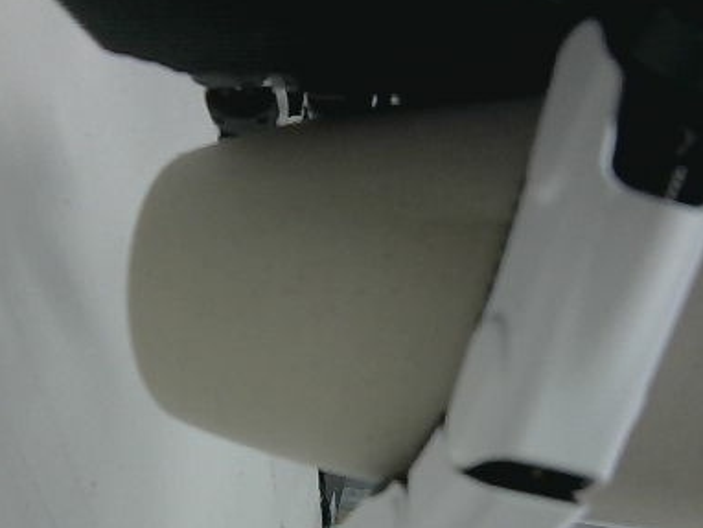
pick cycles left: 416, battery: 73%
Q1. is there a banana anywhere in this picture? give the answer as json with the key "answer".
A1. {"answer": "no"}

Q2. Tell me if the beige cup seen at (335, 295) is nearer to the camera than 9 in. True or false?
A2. true

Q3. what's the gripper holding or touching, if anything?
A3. the light-coloured gripper part appears to be up against a smooth beige object that looks like a cup.

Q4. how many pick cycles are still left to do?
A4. there are 416 pick cycles left.

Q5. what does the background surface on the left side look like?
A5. it's a plain, smooth white or light grey surface.

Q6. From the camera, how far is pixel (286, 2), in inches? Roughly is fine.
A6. 4 in from the camera.

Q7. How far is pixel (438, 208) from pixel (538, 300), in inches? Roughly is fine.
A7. I get 1 in.

